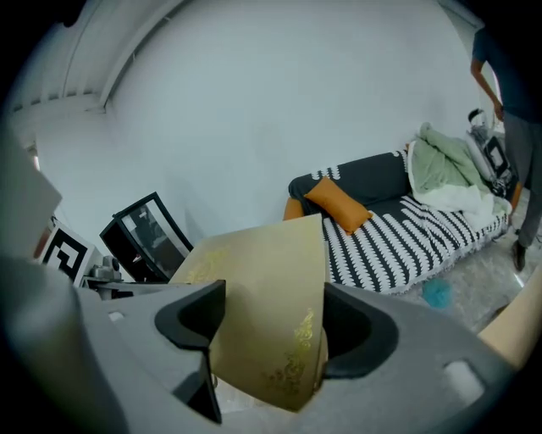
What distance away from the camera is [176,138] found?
2.746ft

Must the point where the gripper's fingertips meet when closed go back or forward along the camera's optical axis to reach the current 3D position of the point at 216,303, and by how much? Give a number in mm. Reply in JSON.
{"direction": "back", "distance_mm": 21}

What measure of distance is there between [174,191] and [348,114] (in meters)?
1.585

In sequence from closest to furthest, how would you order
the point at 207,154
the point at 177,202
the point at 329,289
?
the point at 329,289, the point at 207,154, the point at 177,202

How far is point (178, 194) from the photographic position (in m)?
1.118

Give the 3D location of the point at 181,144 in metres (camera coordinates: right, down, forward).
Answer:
(-0.746, -0.598, 0.859)

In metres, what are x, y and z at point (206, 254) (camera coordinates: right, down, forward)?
(-0.087, 0.051, 0.157)

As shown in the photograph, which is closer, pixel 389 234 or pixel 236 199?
pixel 389 234

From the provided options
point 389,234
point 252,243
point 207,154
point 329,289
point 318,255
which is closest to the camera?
point 329,289

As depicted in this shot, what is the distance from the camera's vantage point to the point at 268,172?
879 millimetres

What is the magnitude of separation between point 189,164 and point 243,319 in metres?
1.207

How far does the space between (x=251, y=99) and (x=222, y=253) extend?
36.53 inches

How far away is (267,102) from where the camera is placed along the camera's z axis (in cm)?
64.0

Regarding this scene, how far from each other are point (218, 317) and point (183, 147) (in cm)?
123.4

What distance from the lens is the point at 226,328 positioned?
0.088 m

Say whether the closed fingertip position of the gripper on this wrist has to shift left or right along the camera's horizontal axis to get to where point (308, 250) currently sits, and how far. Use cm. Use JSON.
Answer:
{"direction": "right", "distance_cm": 4.2}

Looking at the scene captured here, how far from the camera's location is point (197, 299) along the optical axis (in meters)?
0.066

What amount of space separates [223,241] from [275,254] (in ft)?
0.259

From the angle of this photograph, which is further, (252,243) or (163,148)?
(163,148)

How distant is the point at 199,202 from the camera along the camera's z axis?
1120mm

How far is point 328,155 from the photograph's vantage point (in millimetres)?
748

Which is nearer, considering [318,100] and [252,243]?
[252,243]

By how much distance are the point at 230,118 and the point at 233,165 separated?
334 mm

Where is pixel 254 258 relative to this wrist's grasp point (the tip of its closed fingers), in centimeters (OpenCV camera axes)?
(-1.0, -1.0, 1.9)

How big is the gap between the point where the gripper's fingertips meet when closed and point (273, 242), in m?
0.037

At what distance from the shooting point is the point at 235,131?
0.767 meters

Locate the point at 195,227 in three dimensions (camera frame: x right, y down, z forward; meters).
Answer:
(-0.849, 0.126, 1.308)
